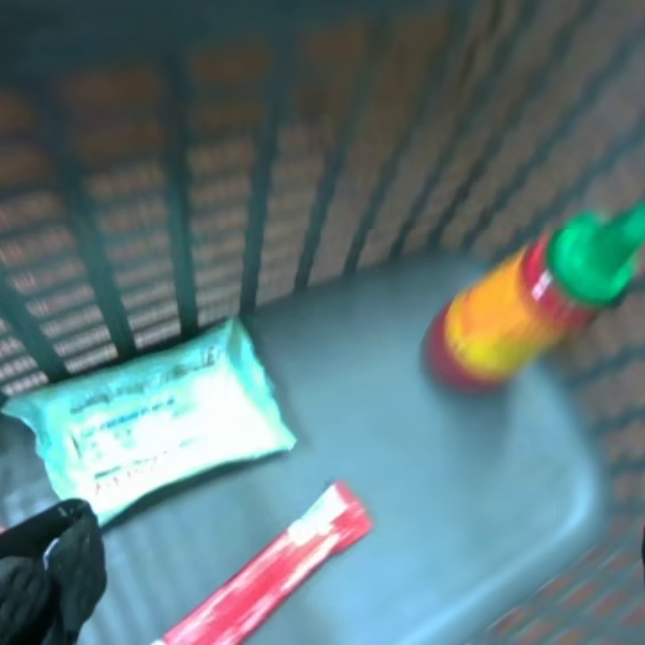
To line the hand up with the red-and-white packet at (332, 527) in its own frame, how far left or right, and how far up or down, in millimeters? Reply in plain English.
The in-plane displacement from the gripper axis to the red-and-white packet at (332, 527) amounts to 28 mm left and 173 mm down.
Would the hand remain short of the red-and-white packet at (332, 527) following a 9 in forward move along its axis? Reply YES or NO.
NO
